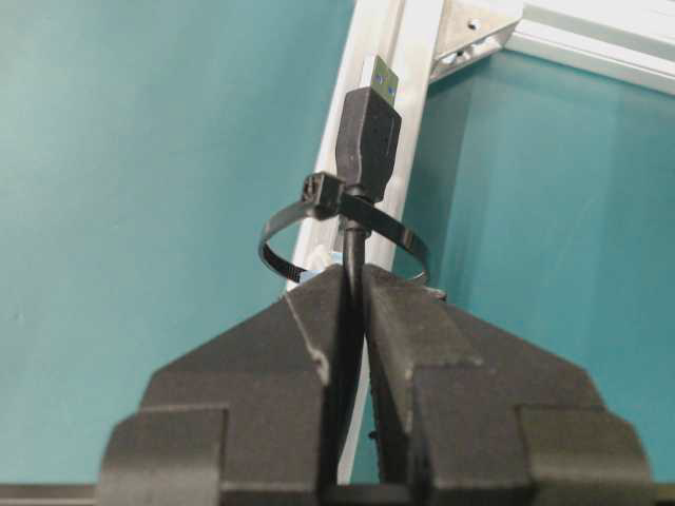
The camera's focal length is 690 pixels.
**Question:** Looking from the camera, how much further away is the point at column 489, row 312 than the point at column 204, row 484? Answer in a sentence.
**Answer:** The point at column 489, row 312 sits deeper in the scene than the point at column 204, row 484, by 16.2 cm.

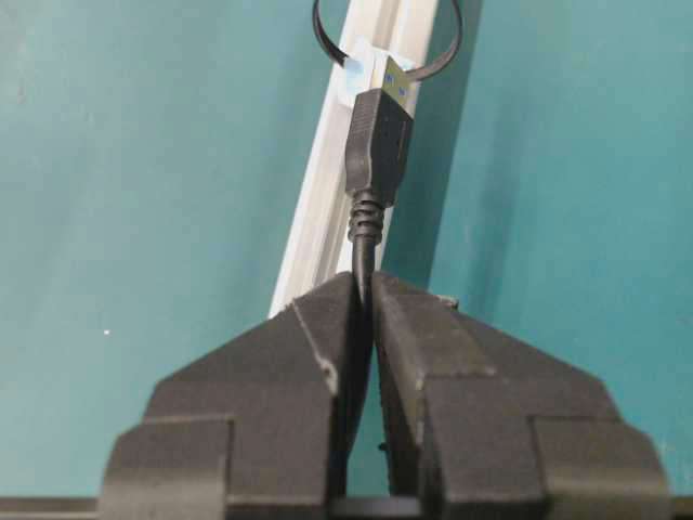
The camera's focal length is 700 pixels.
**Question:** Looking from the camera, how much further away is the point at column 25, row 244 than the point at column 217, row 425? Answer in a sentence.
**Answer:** The point at column 25, row 244 sits deeper in the scene than the point at column 217, row 425, by 15.1 cm.

